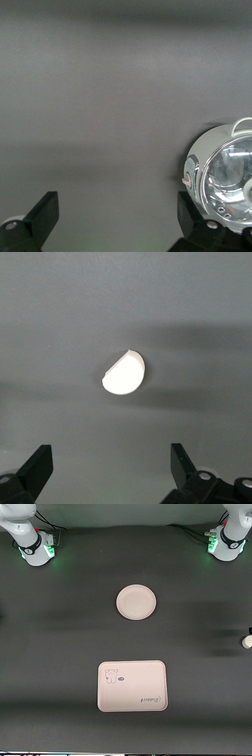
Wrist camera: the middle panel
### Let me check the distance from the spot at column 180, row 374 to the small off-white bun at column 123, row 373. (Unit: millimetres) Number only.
85

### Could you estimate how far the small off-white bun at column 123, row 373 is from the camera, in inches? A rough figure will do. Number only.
11

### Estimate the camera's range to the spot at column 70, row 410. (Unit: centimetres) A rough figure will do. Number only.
34

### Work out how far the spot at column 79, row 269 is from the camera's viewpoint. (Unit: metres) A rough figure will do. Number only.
0.25

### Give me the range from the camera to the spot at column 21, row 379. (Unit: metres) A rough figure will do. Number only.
0.33

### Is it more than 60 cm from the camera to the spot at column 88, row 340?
no

